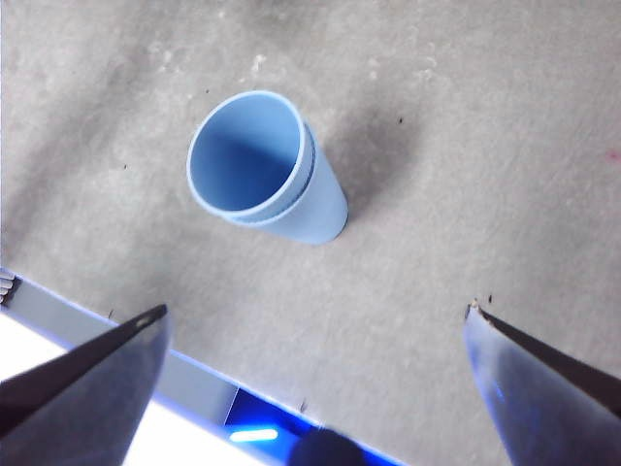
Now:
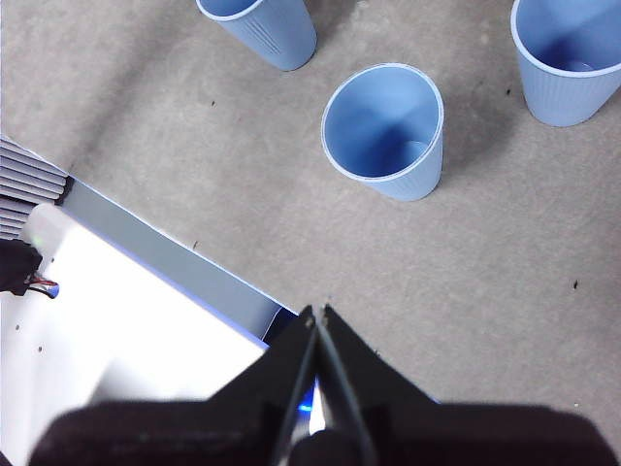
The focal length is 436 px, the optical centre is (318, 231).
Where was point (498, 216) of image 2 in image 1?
[407, 240]
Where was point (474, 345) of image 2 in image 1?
[401, 378]
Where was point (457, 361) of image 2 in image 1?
[386, 399]
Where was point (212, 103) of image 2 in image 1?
[125, 167]
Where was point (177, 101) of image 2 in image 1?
[89, 169]
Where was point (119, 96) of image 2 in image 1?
[33, 172]
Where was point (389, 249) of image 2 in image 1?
[307, 289]
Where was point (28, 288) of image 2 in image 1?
out of view
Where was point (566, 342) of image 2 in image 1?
hidden
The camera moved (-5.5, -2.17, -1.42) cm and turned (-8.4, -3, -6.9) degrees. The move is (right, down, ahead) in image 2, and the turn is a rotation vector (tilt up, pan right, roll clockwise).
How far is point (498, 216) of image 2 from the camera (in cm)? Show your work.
Match in image 1: (407, 240)
Lens distortion: small
Without the rotation = (407, 240) rotated by (8.4, 3, 6.9) degrees = (434, 188)
Disparity in x = 434 - 498 = -64 px
Pixels from centre = 434 - 318 = 116 px
Depth = (focal length × move right - pixels from centre × move ahead) / disparity = (436 × (-5.5) - 116 × (-1.42)) / (-64) = (-2398 - (-164.72)) / (-64) = -2233.28 / (-64) = 34.9 cm
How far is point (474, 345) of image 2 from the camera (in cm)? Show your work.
Match in image 1: (401, 378)
Lens distortion: small
Without the rotation = (401, 378) rotated by (8.4, 3, 6.9) degrees = (407, 321)
Disparity in x = 407 - 474 = -67 px
Pixels from centre = 407 - 318 = 89 px
Depth = (focal length × move right - pixels from centre × move ahead) / disparity = (436 × (-5.5) - 89 × (-1.42)) / (-67) = (-2398 - (-126.38)) / (-67) = -2271.62 / (-67) = 33.9 cm
